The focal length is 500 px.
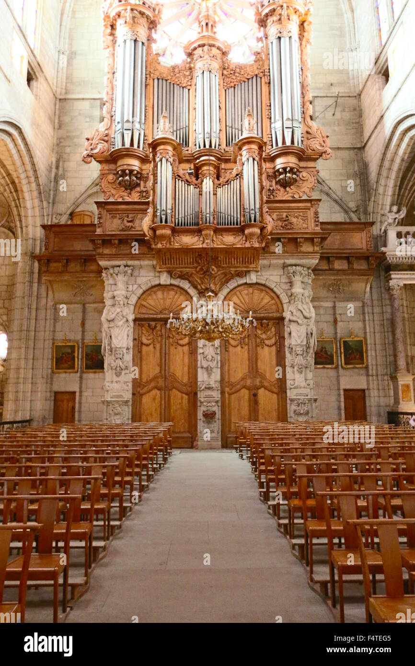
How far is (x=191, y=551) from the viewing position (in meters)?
4.68

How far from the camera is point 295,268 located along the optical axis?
14.5 metres

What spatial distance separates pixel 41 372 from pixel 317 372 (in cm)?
871

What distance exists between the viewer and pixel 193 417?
14.4 meters

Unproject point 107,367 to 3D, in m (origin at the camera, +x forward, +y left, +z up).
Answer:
(14.12, 2.84, -0.99)

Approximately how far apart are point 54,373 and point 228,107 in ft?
33.5

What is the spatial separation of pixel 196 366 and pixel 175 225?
13.4 ft

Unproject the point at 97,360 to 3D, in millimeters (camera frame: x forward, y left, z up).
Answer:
(15672, 3470, -854)

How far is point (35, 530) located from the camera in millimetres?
2986

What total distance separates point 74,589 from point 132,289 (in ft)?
37.4

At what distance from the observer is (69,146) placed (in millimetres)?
17719

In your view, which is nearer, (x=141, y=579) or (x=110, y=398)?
(x=141, y=579)

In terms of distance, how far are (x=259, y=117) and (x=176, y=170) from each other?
3.71m

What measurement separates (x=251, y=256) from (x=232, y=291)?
1.20m

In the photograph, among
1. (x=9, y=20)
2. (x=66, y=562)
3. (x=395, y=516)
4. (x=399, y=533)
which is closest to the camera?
(x=66, y=562)

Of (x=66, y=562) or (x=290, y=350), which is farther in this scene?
(x=290, y=350)

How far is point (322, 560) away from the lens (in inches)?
174

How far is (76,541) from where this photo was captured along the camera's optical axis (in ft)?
16.4

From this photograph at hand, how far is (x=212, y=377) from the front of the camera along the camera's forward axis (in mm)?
14102

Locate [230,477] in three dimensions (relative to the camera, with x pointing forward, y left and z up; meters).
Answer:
(8.79, -0.41, -2.56)

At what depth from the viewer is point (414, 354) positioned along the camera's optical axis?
17094mm

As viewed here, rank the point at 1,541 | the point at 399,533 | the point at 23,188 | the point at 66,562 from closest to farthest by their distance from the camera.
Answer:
1. the point at 1,541
2. the point at 66,562
3. the point at 399,533
4. the point at 23,188

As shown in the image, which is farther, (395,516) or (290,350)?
(290,350)
